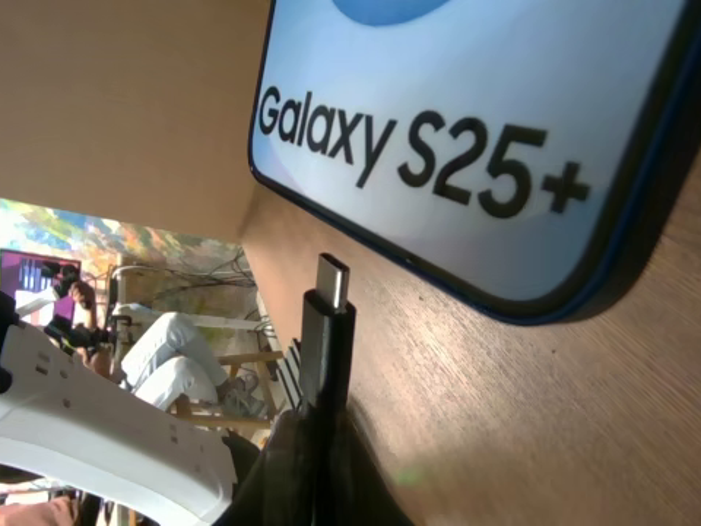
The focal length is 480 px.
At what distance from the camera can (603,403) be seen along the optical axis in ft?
0.935

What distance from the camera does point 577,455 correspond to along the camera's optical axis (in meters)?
0.294

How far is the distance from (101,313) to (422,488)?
219.3 centimetres

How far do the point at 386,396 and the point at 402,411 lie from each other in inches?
1.06

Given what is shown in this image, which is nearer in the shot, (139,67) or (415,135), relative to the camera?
(415,135)

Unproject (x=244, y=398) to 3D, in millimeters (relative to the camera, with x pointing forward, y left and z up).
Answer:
(2018, 457, -581)

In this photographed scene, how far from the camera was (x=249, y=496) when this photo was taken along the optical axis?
6.0cm

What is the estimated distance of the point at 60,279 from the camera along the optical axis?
6.581ft

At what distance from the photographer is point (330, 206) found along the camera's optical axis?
0.070 metres

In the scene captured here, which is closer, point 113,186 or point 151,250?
point 113,186

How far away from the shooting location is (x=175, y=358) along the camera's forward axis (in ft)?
5.751

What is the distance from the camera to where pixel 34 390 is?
9.69 inches

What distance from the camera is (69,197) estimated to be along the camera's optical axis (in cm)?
72.8

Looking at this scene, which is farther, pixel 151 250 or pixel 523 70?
pixel 151 250

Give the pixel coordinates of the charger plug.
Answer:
[329, 316]

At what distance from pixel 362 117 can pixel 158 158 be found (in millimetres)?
764

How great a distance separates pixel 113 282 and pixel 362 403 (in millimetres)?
2232

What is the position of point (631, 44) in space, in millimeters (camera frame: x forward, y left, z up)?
(38, -22, 17)
